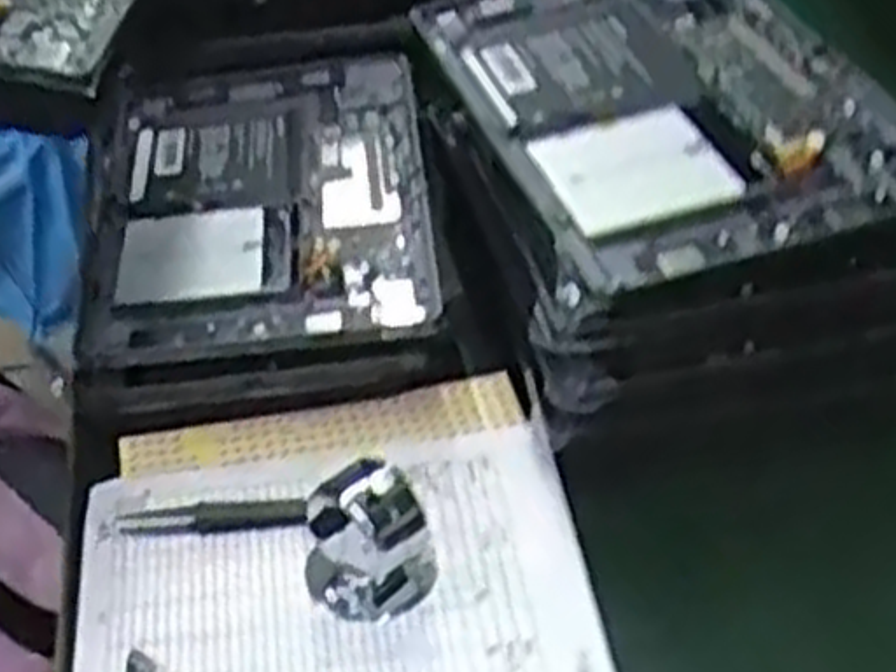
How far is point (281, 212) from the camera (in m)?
0.702
